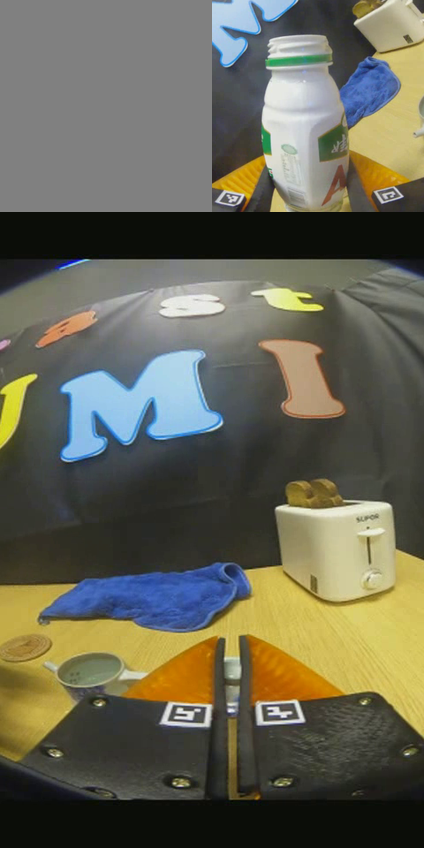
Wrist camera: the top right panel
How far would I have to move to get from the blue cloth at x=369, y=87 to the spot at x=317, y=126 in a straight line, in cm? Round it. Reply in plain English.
roughly 39 cm
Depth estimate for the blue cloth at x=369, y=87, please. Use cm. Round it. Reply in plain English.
Maybe 43 cm.
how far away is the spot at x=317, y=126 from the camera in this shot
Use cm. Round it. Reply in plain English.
I'd estimate 8 cm.
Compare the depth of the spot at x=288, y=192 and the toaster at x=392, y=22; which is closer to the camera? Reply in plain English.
That's the spot at x=288, y=192.
